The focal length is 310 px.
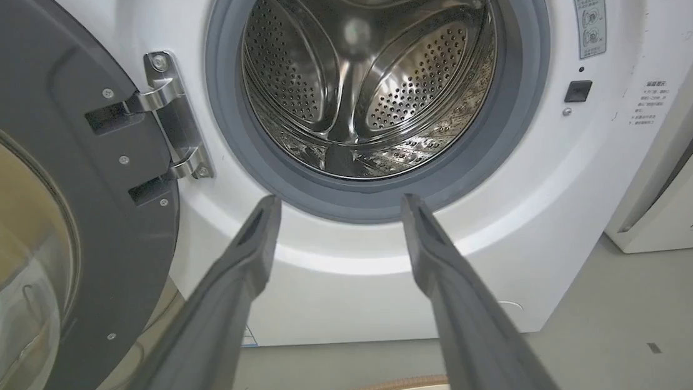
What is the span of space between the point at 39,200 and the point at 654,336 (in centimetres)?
93.7

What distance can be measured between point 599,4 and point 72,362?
1.965 feet

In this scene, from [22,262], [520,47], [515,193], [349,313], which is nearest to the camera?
[22,262]

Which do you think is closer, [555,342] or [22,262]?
[22,262]

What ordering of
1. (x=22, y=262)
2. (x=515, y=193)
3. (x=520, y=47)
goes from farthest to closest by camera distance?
(x=515, y=193), (x=520, y=47), (x=22, y=262)

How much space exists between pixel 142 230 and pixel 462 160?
14.53 inches

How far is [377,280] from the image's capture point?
1.497 feet

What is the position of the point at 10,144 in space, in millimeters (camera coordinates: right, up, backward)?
(-239, 35, -204)

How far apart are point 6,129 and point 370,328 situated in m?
0.526

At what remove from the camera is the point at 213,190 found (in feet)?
1.233

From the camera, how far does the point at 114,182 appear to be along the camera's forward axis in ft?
0.863

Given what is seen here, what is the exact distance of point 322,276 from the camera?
44.9 centimetres

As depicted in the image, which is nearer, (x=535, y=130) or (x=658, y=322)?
(x=535, y=130)

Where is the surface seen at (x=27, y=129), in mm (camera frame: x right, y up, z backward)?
(-228, 47, -207)

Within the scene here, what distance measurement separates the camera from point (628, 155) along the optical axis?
1.082 feet

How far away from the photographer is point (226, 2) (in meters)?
0.254

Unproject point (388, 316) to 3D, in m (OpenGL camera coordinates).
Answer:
(0.069, -0.206, -0.522)

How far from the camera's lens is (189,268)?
0.435 m

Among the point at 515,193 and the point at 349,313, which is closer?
the point at 515,193

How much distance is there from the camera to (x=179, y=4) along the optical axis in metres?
0.255

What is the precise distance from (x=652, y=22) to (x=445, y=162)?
242 mm

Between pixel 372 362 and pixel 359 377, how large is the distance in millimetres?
36

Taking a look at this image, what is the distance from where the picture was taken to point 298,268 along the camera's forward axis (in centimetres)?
43.8
